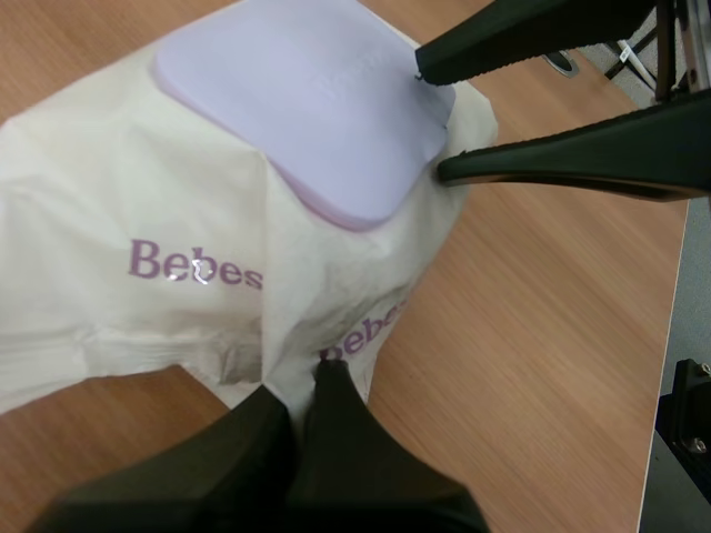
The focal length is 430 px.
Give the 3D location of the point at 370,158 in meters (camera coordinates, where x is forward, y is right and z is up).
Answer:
(0.126, 0.002, 0.031)

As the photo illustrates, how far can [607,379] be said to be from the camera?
0.240 meters

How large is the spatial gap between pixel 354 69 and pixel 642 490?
0.234 meters

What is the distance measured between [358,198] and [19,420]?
0.354ft

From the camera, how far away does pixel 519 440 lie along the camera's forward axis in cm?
18.9

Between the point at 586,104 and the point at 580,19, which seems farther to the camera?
the point at 586,104

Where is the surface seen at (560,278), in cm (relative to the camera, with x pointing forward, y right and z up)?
(26.9, 12.3, -0.8)

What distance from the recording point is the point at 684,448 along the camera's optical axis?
247 millimetres

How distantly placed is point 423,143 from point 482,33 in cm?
3.4

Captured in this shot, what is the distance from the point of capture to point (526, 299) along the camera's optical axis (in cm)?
24.2

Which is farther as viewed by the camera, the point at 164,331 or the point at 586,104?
the point at 586,104

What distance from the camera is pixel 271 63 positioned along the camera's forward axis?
127mm

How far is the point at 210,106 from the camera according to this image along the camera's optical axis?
0.368 ft

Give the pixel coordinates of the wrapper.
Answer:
[134,200]

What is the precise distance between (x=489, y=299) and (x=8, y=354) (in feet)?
0.647

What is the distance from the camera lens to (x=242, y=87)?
0.119m

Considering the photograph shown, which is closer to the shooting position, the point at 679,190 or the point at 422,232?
the point at 679,190

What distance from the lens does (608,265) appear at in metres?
0.304
